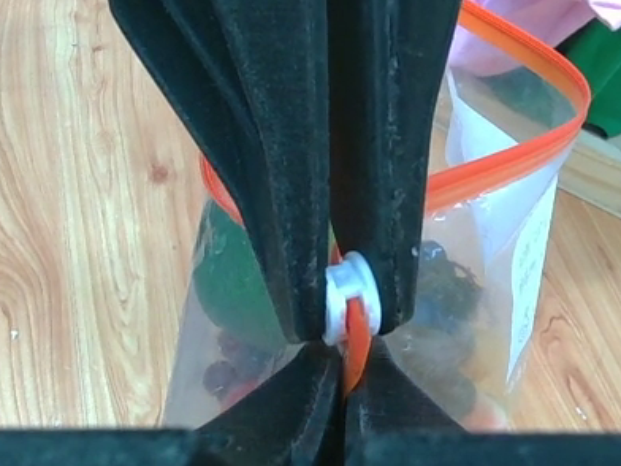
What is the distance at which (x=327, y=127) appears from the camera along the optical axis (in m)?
0.088

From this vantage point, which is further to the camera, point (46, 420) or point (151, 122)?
point (151, 122)

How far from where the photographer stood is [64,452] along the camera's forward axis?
3.4cm

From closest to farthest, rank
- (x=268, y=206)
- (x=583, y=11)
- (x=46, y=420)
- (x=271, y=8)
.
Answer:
(x=271, y=8) < (x=268, y=206) < (x=46, y=420) < (x=583, y=11)

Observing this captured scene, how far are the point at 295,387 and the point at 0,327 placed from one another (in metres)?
0.317

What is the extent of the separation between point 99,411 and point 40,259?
0.342 ft

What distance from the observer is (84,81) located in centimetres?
47.5

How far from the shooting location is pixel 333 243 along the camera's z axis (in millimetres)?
110

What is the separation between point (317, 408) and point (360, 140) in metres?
0.040

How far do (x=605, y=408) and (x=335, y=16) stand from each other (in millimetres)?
398

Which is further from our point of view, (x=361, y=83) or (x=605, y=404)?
(x=605, y=404)

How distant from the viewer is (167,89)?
0.394ft

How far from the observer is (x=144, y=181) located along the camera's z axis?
43.5cm

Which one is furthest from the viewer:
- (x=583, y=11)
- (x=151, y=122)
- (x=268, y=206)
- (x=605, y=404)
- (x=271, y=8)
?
(x=151, y=122)

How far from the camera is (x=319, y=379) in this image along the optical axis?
99 mm

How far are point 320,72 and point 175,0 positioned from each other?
0.034 metres

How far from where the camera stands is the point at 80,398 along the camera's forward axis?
34.7 centimetres

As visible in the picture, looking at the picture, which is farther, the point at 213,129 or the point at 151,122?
the point at 151,122

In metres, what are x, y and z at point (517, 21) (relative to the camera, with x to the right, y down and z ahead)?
(0.138, -0.141, 0.400)

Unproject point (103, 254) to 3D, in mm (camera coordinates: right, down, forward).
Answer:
(-127, 14, 399)

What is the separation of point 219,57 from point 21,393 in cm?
30.1

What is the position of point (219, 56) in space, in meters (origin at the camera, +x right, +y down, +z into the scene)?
(-0.014, -0.028, 0.102)

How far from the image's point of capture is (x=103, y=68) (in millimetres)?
486
